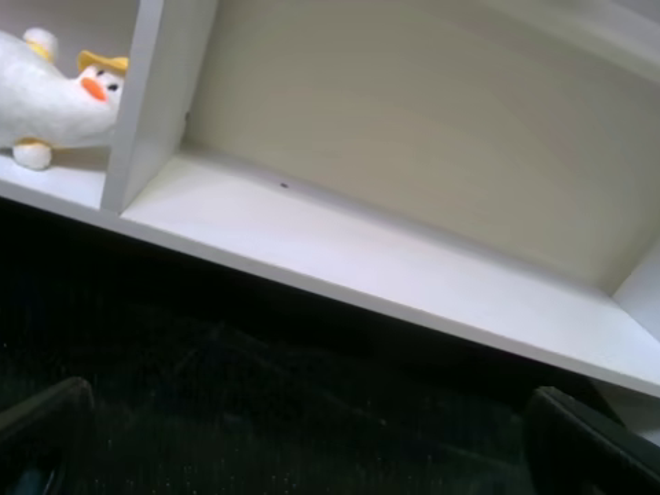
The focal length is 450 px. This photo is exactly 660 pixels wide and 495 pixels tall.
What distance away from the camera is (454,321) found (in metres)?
0.349

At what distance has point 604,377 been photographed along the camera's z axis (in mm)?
381

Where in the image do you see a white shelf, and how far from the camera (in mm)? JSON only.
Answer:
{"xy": [424, 275], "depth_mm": 402}

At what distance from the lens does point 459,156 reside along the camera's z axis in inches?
19.39

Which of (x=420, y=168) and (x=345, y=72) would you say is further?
(x=420, y=168)

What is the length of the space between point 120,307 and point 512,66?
42.5 centimetres

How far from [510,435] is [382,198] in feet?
0.874

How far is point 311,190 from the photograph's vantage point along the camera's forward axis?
0.482 metres

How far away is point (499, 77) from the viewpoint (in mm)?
456

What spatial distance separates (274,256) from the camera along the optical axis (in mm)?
327

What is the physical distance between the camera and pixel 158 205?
32.4cm

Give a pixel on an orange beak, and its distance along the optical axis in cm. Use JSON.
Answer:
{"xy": [94, 88], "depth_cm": 30.0}

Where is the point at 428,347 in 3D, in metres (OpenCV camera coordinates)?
(0.100, 0.102, 0.466)

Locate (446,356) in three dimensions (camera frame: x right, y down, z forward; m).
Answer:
(0.118, 0.112, 0.465)

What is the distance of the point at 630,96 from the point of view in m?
0.469

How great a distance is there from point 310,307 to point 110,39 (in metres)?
0.312

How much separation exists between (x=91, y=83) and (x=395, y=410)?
0.334 m

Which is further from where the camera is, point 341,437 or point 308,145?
point 308,145

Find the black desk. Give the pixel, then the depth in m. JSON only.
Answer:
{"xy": [216, 371], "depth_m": 0.329}

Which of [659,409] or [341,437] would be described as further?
[659,409]
